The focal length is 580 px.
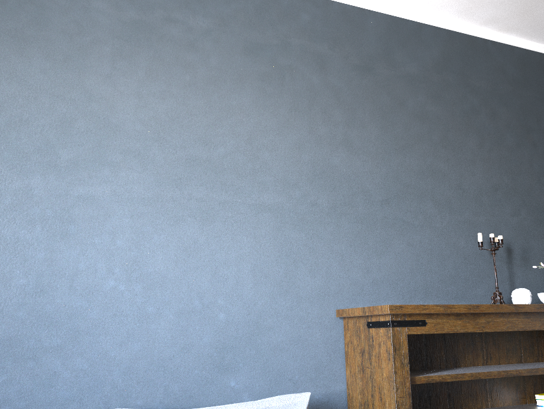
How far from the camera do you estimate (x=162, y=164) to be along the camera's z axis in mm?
2738

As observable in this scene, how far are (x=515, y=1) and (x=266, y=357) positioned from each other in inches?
103

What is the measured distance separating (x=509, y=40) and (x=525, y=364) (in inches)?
84.6

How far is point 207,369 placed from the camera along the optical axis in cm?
262

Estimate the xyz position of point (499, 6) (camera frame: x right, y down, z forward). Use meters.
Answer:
(1.40, -1.22, 3.61)

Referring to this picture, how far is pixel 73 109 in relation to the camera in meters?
2.61

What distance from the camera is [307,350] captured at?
285 centimetres

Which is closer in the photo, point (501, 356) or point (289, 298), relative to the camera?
point (289, 298)

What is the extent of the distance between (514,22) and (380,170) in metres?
1.47

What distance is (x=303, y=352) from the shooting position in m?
2.84

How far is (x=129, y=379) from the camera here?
2.46 m

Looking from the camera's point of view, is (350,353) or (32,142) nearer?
(32,142)

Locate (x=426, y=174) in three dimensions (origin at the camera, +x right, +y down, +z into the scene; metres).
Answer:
(0.92, -0.18, 3.42)

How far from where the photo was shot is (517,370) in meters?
2.88

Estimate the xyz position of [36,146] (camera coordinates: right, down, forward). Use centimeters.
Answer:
(-103, -25, 251)

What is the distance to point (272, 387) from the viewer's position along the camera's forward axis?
2.73 m

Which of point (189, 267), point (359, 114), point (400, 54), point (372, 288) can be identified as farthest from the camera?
point (400, 54)

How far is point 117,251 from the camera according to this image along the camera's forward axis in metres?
2.56

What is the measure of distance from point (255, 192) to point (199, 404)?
1.05 metres

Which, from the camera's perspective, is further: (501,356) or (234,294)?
(501,356)

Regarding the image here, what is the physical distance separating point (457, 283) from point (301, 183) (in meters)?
1.14

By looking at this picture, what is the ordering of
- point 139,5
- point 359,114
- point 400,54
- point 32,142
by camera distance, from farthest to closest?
point 400,54 → point 359,114 → point 139,5 → point 32,142

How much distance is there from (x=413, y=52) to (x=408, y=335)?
1715mm
